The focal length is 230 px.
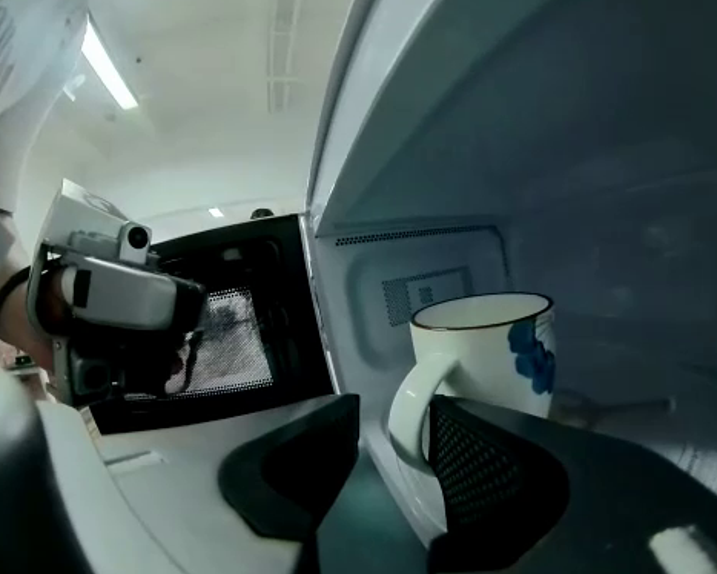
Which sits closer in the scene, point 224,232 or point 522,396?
point 522,396

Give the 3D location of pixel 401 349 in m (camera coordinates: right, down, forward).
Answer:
(0.047, 0.070, 0.251)

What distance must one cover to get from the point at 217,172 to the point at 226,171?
128 millimetres

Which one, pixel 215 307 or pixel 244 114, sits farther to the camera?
pixel 244 114

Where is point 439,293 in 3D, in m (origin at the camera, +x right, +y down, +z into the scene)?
(0.097, 0.008, 0.265)

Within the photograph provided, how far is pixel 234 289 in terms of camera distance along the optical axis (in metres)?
0.227

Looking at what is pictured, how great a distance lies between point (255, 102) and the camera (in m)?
2.565

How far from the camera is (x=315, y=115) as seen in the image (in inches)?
112.44

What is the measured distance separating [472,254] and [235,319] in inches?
11.38

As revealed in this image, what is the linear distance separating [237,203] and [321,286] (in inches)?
129.97

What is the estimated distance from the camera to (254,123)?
8.934ft

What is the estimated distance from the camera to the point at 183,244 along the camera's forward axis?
8.31 inches

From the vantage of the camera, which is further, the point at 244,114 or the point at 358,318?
the point at 244,114

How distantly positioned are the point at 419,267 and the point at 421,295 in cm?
3.2

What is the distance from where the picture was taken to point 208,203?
2.809m

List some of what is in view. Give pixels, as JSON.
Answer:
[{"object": "open microwave", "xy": [642, 131]}]

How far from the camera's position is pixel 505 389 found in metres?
0.088

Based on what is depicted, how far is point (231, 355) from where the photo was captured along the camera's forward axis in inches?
9.31
